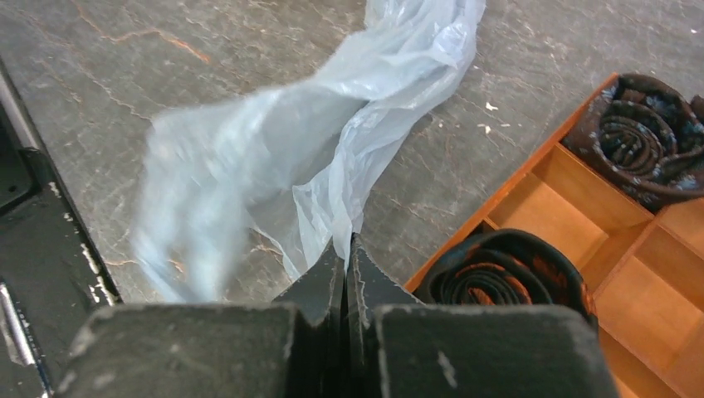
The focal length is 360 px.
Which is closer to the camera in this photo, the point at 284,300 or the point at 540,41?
the point at 284,300

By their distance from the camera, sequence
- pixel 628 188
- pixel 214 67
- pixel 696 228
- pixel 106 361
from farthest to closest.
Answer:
pixel 214 67 > pixel 696 228 > pixel 628 188 > pixel 106 361

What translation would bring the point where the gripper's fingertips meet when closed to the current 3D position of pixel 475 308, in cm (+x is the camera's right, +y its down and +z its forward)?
(1.3, -0.7, -11.6)

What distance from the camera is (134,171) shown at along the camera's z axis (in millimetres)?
314

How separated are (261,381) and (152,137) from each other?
1.133 feet

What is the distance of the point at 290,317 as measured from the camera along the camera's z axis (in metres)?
0.04

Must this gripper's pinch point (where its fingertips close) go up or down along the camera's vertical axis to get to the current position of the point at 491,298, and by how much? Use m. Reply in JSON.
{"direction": "down", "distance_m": 0.049}

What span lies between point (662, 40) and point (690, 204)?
0.18 m

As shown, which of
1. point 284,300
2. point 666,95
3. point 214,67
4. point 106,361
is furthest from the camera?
point 214,67

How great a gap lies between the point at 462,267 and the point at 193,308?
206 mm

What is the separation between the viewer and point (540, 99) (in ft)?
1.09

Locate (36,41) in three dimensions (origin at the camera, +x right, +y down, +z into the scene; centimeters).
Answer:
(-32.3, -16.3, 36.7)

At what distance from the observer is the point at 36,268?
282 millimetres

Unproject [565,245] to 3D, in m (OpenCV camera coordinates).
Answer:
(0.171, 0.036, 0.282)

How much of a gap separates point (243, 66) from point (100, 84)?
0.14 meters

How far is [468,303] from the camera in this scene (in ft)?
0.76

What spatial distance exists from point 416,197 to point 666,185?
0.569 feet

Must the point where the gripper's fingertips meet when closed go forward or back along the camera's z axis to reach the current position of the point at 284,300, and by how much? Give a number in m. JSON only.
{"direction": "back", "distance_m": 0.070}

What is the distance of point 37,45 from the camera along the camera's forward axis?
1.201 ft

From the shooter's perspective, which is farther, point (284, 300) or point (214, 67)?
point (214, 67)

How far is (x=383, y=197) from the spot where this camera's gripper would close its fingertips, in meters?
0.16

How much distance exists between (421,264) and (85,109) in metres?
0.34

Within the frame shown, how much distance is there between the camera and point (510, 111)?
12.98 inches

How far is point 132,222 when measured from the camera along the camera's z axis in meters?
0.30

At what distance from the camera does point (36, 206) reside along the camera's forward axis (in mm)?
301

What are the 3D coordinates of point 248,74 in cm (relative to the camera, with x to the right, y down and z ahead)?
(-9.9, -12.3, 34.9)

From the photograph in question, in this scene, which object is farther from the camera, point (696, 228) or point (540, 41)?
point (540, 41)
